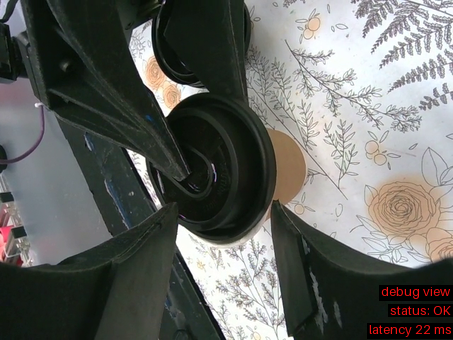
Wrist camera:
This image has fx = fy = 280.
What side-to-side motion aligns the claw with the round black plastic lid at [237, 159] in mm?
7 to the right
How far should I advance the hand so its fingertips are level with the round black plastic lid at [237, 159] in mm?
13
